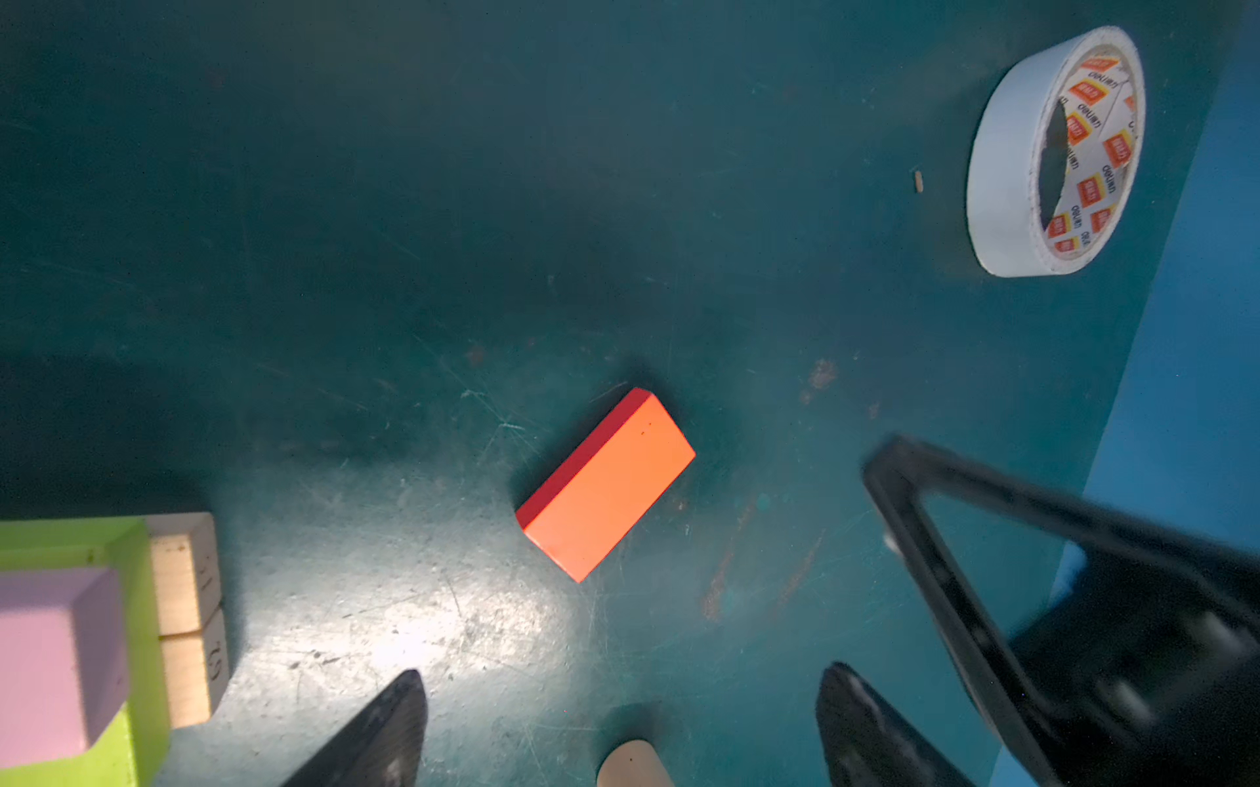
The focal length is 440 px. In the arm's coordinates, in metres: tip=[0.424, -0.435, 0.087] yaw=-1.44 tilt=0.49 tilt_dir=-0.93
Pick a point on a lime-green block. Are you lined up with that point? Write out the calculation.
Lime-green block: pixel (120, 752)
Where the gripper would land: (545, 552)
Offset right in the picture ≈ -0.102 m
Offset up in the picture ≈ -0.018 m
Picture right, in the arm's axes = (cos(yaw), sin(yaw)) = (cos(-1.44), sin(-1.44)) = (0.130, -0.991)
Picture up, in the arm's axes = (-sin(yaw), cos(yaw)) = (0.991, 0.130)
Move = offset right × picture right + offset up × picture up = -0.102 × (0.130, -0.991) + (-0.018) × (0.991, 0.130) = (-0.031, 0.099) m
Target = tip + move = (0.424, -0.435) + (-0.031, 0.099) = (0.393, -0.336) m
Distance to move = √((-0.031)² + 0.099²) = 0.104 m
Lined up (within 0.02 m)? 0.104 ≥ 0.02, so no
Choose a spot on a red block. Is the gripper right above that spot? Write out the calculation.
Red block: pixel (597, 496)
Where the gripper would land: (545, 552)
Offset right in the picture ≈ 0.018 m
Offset up in the picture ≈ 0.016 m
Picture right, in the arm's axes = (cos(yaw), sin(yaw)) = (cos(-1.44), sin(-1.44)) = (0.130, -0.991)
Picture up, in the arm's axes = (-sin(yaw), cos(yaw)) = (0.991, 0.130)
Move = offset right × picture right + offset up × picture up = 0.018 × (0.130, -0.991) + 0.016 × (0.991, 0.130) = (0.018, -0.016) m
Target = tip + move = (0.424, -0.435) + (0.018, -0.016) = (0.442, -0.451) m
Distance to move = √(0.018² + (-0.016)²) = 0.024 m
Lined up (within 0.02 m)? 0.024 ≥ 0.02, so no
